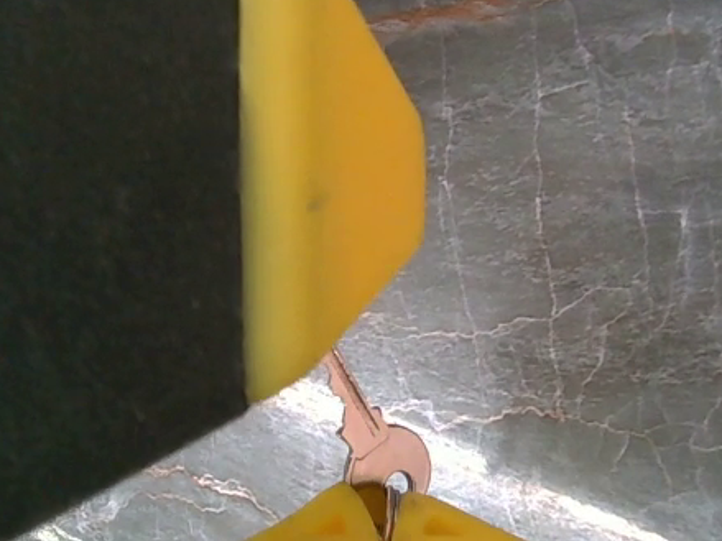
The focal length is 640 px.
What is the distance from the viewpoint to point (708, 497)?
4.62 inches

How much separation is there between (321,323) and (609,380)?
0.306 feet

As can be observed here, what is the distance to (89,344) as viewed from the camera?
0.039 m

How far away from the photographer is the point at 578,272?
0.408 feet

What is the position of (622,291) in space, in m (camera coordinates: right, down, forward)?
(0.050, 0.004, 0.121)

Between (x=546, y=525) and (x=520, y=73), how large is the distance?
9.2cm

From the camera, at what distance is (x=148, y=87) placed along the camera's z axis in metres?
0.040

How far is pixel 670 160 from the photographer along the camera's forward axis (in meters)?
0.117

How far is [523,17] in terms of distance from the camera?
126 mm

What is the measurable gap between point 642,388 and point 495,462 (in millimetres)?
34

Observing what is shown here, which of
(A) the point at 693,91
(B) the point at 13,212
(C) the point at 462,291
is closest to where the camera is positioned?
(B) the point at 13,212

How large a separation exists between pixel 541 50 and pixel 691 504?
0.092m

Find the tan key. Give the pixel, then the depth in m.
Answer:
(382, 454), 0.109 m

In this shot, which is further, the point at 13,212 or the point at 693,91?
the point at 693,91

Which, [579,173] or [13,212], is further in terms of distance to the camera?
[579,173]

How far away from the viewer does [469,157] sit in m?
0.132

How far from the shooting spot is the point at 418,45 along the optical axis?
13.5 centimetres

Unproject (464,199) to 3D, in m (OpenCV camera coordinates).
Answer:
(0.022, -0.015, 0.133)
